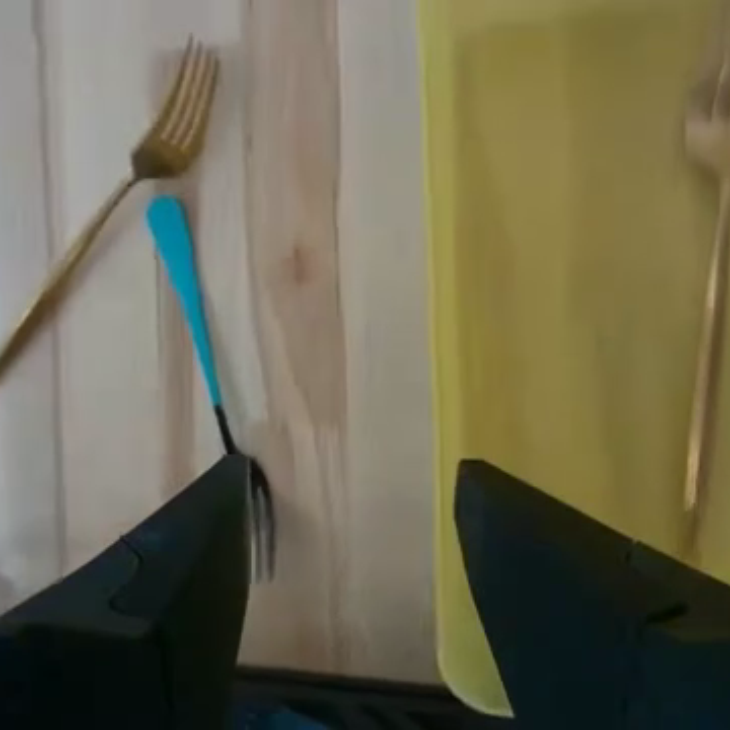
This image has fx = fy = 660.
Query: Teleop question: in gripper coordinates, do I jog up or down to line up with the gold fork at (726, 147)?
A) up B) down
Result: A) up
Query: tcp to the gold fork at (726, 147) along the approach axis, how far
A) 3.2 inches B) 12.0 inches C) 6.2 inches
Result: C) 6.2 inches
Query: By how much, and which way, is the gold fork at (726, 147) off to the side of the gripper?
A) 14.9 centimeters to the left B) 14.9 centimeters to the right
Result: B) 14.9 centimeters to the right
